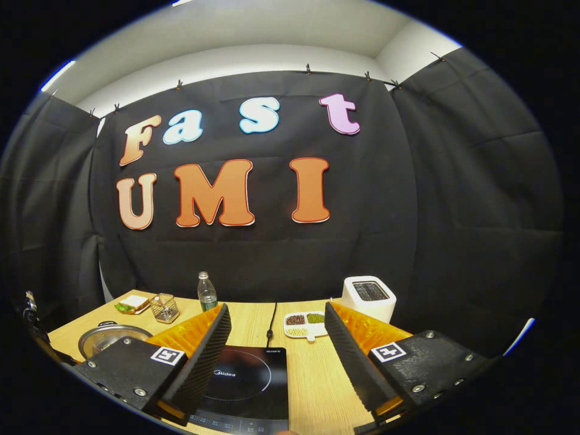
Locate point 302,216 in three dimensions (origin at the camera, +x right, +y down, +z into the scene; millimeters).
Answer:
(53, -4, 824)

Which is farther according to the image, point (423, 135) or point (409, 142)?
point (409, 142)

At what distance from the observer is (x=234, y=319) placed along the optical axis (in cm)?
60.7

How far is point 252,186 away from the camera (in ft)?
2.651

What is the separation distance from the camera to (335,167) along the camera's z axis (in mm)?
827

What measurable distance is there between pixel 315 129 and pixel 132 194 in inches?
38.96

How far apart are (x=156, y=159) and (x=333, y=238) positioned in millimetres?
964

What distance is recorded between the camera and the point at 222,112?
2.594 ft

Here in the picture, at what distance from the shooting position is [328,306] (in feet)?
0.464

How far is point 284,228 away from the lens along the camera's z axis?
820 mm

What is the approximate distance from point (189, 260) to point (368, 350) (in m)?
0.898

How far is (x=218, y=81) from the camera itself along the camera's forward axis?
30.93 inches

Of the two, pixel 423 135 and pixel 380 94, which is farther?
pixel 380 94

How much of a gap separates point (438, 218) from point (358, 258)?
0.454 m

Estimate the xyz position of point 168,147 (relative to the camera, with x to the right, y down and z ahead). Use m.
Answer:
(-0.596, -0.409, 0.766)

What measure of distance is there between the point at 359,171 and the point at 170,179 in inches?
34.92

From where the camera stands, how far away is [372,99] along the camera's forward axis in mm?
834

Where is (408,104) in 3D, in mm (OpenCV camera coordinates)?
(703, -735, 762)

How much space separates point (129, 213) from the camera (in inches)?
29.14

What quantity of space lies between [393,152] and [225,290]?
1.137 metres
